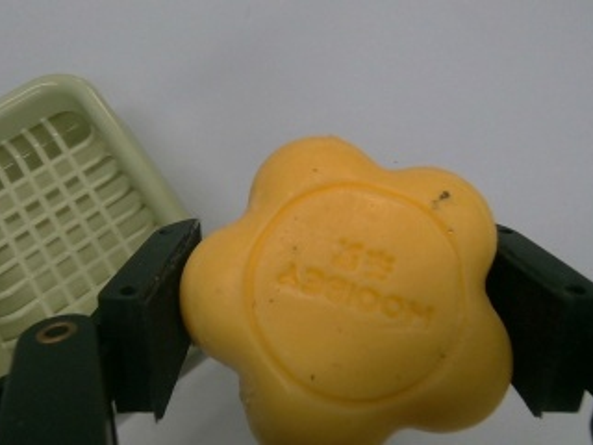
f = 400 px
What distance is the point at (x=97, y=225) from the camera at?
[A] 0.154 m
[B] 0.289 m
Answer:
A
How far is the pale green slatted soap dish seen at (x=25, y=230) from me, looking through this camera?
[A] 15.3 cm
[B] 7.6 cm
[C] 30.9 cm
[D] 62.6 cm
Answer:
A
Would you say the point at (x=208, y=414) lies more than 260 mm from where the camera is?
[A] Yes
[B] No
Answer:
B
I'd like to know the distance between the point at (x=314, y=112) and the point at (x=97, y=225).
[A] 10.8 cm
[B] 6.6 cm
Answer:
A
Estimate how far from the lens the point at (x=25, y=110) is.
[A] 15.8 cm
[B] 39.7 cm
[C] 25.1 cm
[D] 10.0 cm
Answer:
A
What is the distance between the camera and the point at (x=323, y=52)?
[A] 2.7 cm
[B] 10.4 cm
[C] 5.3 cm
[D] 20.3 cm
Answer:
D
